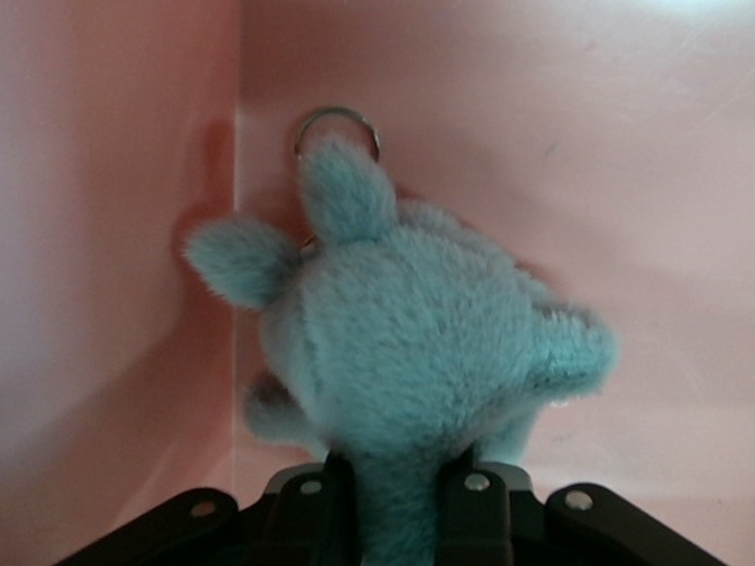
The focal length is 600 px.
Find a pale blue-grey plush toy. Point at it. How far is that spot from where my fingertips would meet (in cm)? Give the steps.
Where the fingertips would meet: pixel (407, 436), depth: about 16.4 cm
Pale blue-grey plush toy: pixel (414, 346), depth: about 12.5 cm
Ahead = object depth - fingertip depth = 12.5 - 16.4 = -3.9 cm
Right of the fingertips: about 0.4 cm
Down from the fingertips: about -3.3 cm
Total distance = sqrt(ahead^2 + right^2 + down^2) = sqrt((-3.9)^2 + 0.4^2 + (-3.3)^2) = 5.1 cm
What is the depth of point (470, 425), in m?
0.12
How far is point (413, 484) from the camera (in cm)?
12.1
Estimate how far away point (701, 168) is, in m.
0.17
